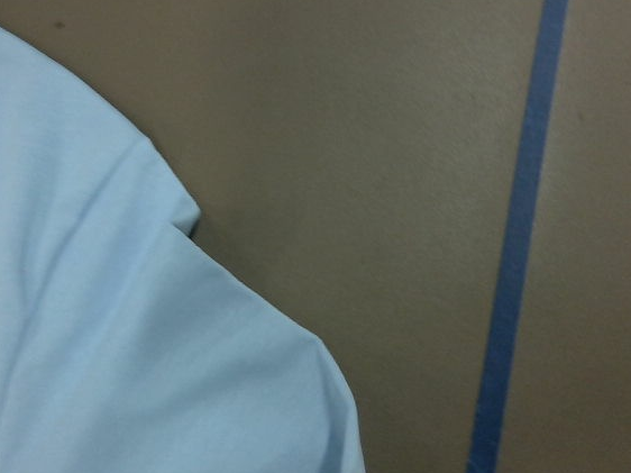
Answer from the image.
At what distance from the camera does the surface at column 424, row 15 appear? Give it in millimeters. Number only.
234
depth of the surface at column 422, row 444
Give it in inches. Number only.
7.6
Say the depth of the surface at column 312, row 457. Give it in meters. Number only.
0.172
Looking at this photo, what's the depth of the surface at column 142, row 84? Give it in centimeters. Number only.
23.2
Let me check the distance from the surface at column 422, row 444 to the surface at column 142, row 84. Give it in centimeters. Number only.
19.1
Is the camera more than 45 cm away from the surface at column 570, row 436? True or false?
False.
